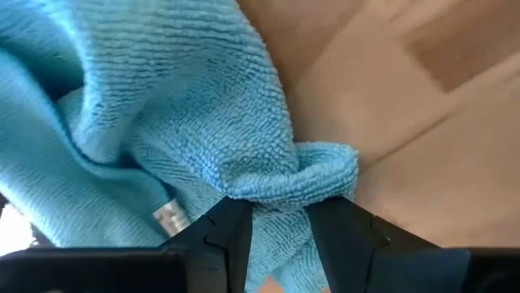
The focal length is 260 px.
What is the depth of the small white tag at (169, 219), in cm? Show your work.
Actual span: about 1.2 cm
Opposite edges: (161, 225), (183, 211)
Span in the image = sqrt((183 - 161)^2 + (225 - 211)^2) = 26 px
Distance from the camera = focal length * actual span / span in the image = 260 * 1.2 / 26 = 12.0 cm
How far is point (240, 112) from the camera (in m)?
0.084
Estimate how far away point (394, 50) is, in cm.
6.9
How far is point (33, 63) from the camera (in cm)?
9.6
